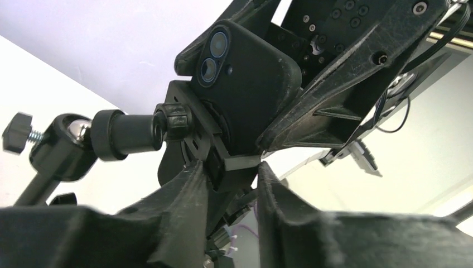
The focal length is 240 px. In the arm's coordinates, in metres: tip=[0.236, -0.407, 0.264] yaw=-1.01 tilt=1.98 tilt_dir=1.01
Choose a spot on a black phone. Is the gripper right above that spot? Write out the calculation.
Black phone: pixel (247, 77)
Where the gripper would land: (232, 163)
Offset right in the picture ≈ -0.029 m, after correcting for the viewing angle (in raw pixels, the point is right of the landing spot)
Offset up in the picture ≈ 0.004 m
Picture right, in the arm's axes = (cos(yaw), sin(yaw)) = (cos(-1.01), sin(-1.01)) = (0.532, -0.847)
Picture up, in the arm's axes = (-sin(yaw), cos(yaw)) = (0.847, 0.532)
Move = offset right · picture right + offset up · picture up = -0.029 · (0.532, -0.847) + 0.004 · (0.847, 0.532) = (-0.012, 0.027) m
Target = tip + move = (0.236, -0.407) + (-0.012, 0.027) = (0.224, -0.380) m
Length of the move = √((-0.012)² + 0.027²) = 0.030 m
Lined up (within 0.02 m)? 0.030 ≥ 0.02, so no
